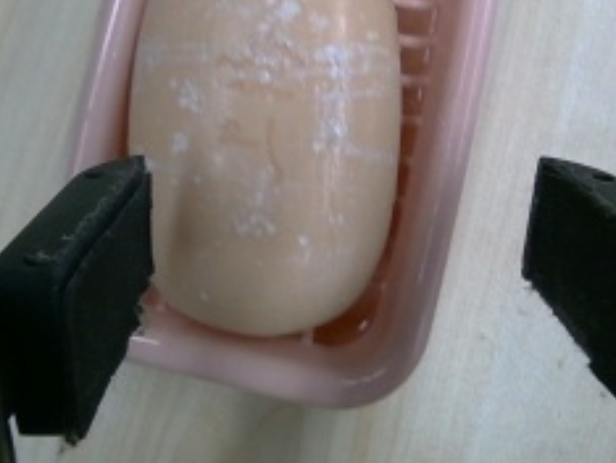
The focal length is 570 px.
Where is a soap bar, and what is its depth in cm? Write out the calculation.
Pixel: (267, 85)
Endpoints: (130, 123), (398, 123)
Span in pixels = 398 - 130 = 268 px
Real span ≈ 5.6 cm
Depth = focal length · real span / span in pixels = 570 · 5.6 / 268 = 11.9 cm
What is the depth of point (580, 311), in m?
0.086
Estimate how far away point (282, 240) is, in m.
0.112
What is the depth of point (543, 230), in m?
0.095
